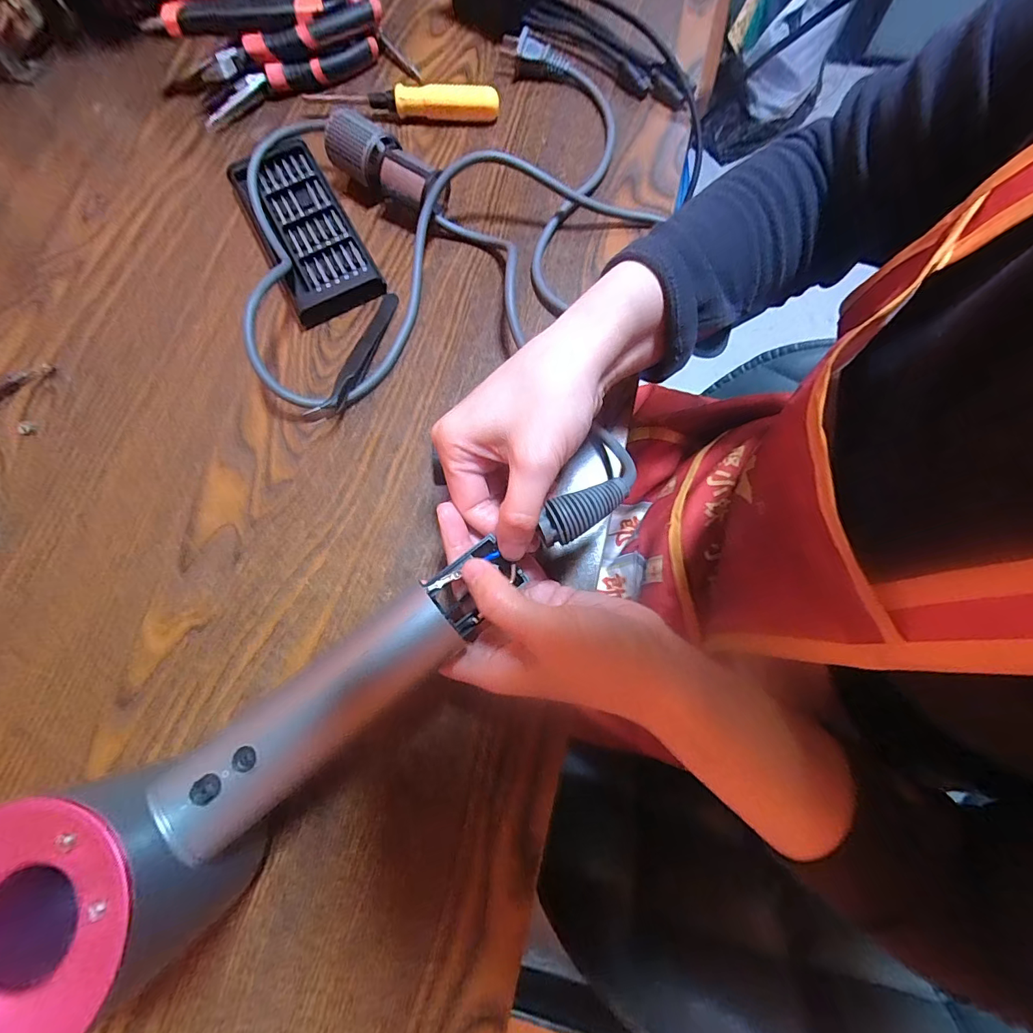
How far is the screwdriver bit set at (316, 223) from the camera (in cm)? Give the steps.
Edges: (266, 153), (348, 311)
Real size across the line of sight: about 13.5 cm
Size in the image = sqrt((348 - 266)^2 + (311 - 153)^2) = 178 px
Focal length: about 450 px
Distance = focal length * real size / size in the image = 450 * 13.5 / 178 = 34.1 cm
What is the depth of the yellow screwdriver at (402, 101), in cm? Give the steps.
Edges: (305, 100), (500, 100)
Real size across the line of sight: about 16.2 cm
Size in the image = 500 - 305 = 195 px
Distance = focal length * real size / size in the image = 450 * 16.2 / 195 = 37.4 cm
